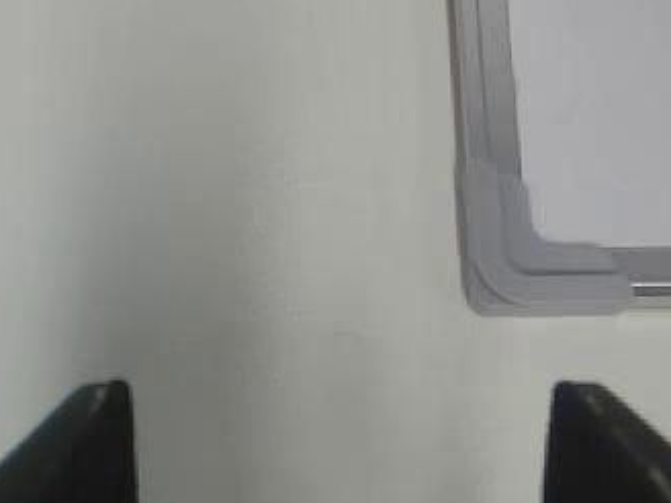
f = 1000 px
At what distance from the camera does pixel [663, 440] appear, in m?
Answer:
About 0.104 m.
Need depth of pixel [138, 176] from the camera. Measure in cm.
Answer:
About 35.0 cm.
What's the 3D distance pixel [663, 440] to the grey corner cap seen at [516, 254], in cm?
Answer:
About 23.5 cm.
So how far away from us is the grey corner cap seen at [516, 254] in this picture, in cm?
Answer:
About 33.7 cm.
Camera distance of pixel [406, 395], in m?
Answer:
About 0.329 m.
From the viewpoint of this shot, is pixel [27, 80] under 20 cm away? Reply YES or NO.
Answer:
NO.
